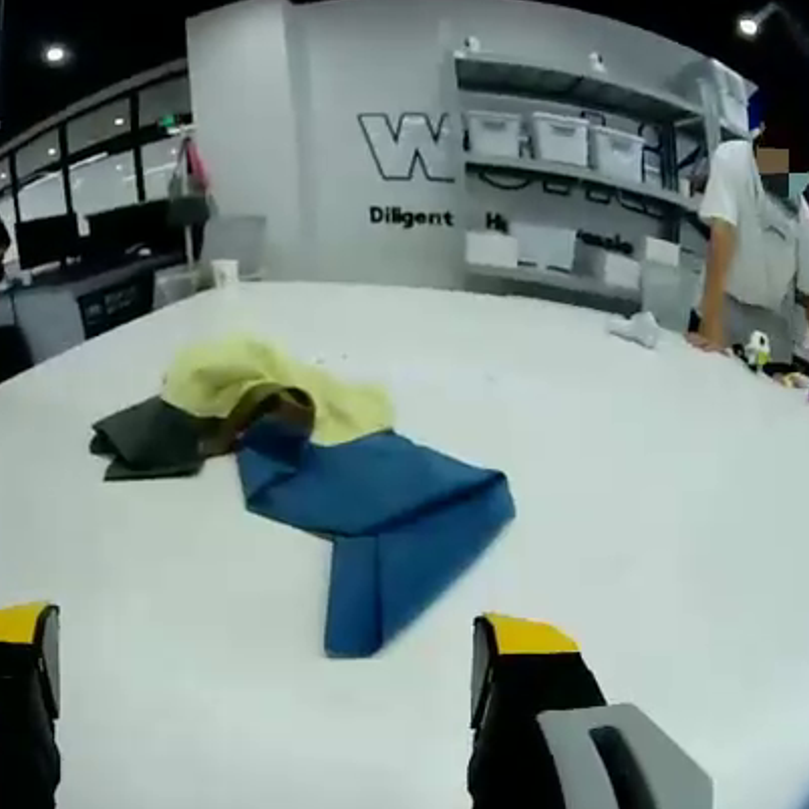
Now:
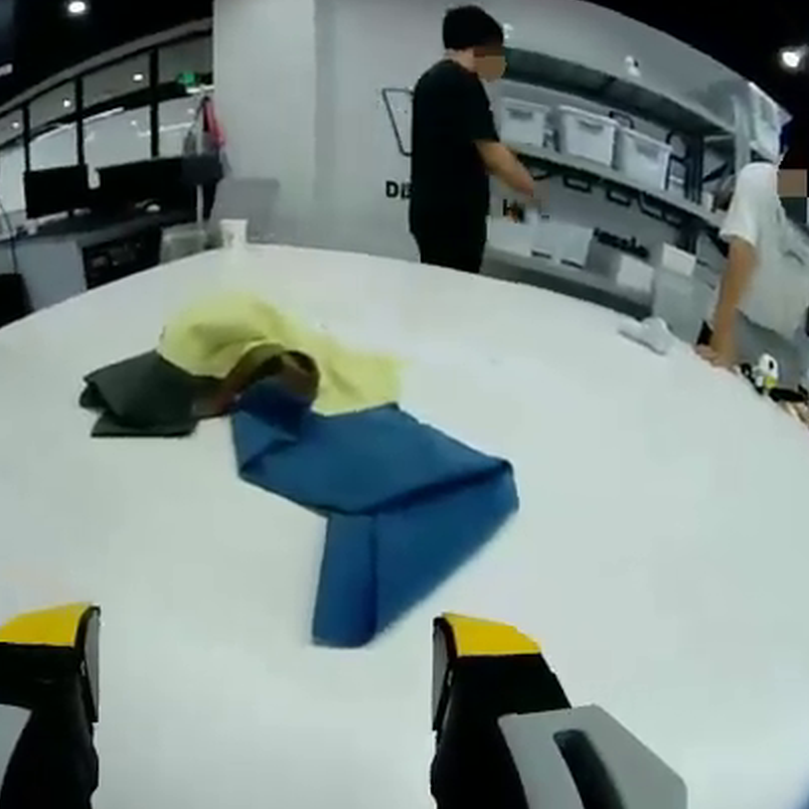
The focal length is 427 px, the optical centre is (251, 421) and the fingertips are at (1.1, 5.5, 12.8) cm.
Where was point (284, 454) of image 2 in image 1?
[287, 485]
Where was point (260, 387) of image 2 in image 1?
[261, 424]
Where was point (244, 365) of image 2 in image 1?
[244, 404]
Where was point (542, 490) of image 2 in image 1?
[539, 496]
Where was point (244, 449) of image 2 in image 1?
[249, 483]
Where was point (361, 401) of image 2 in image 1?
[357, 429]
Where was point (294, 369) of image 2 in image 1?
[292, 404]
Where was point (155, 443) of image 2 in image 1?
[164, 483]
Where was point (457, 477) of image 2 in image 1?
[453, 493]
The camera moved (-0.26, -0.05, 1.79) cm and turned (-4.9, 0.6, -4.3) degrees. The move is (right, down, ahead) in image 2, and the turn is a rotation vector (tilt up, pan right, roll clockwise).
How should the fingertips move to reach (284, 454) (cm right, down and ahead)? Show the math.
Match in image 1: (287, 485)
Lens distortion: small
With the camera's turn undone = (287, 485) rotated by (4.9, -0.6, 4.3) degrees = (279, 450)
Shift in x = 279 - 284 = -5 px, too small to triangulate
Estimated depth ≈ 31.0 cm
Right of the camera = (x - centre x) * depth / focal length = (284 - 251) * 31.0 / 427 = 2.4 cm
Down from the camera = (y - centre y) * depth / focal length = (454 - 421) * 31.0 / 427 = 2.4 cm
From the fingertips = (right, down, depth) - fingertips = (2.4, 2.4, 31.0) - (1.1, 5.5, 12.8) = (1.3, -3.1, 18.2) cm
Between the fingers? no
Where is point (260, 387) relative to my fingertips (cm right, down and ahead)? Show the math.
Match in image 1: (261, 424)
Lens distortion: small
With the camera's turn undone = (261, 424) rotated by (4.9, -0.6, 4.3) degrees = (258, 388)
Shift in x = 258 - 260 = -2 px, too small to triangulate
Estimated depth ≈ 34.0 cm
Right of the camera = (x - centre x) * depth / focal length = (260 - 251) * 34.0 / 427 = 0.7 cm
Down from the camera = (y - centre y) * depth / focal length = (387 - 421) * 34.0 / 427 = -2.7 cm
From the fingertips = (right, down, depth) - fingertips = (0.7, -2.7, 34.0) - (1.1, 5.5, 12.8) = (-0.4, -8.2, 21.2) cm
Between the fingers? no
